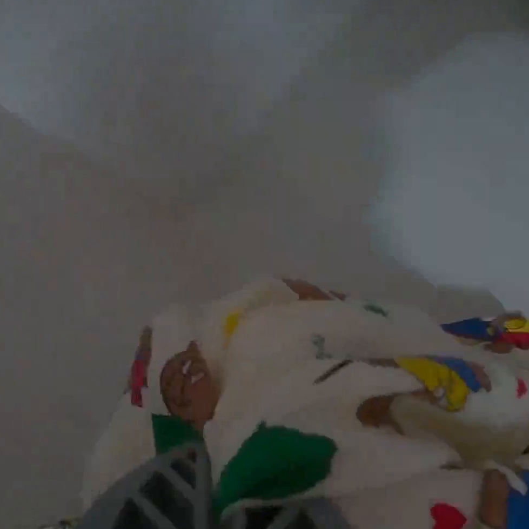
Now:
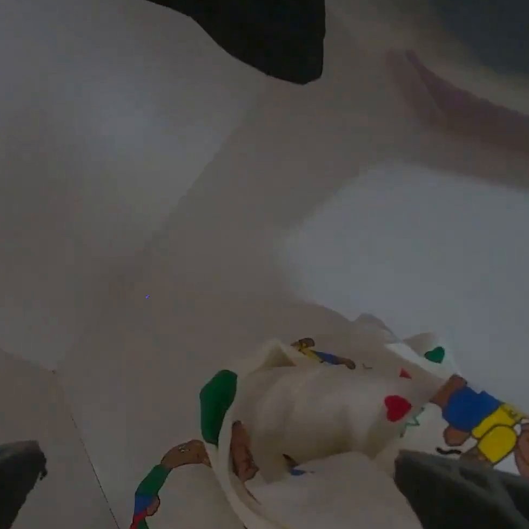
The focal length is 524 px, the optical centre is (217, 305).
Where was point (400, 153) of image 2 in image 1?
[503, 23]
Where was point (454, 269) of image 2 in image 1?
out of view
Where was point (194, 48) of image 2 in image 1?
out of view
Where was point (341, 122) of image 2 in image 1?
out of view
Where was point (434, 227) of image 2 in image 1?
[522, 85]
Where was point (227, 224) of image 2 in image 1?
[347, 85]
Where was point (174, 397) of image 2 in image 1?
[288, 229]
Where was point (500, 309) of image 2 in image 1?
out of view
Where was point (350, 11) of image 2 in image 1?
out of view
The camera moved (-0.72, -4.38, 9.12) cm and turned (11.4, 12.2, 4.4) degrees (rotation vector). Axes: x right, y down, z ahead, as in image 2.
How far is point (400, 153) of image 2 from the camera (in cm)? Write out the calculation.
Same point in image 1: (503, 23)
Lens distortion: too large to triangulate
Estimated depth: about 34.8 cm
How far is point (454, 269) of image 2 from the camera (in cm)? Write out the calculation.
Same point in image 1: out of view, so can't triangulate
Estimated depth: about 28.6 cm
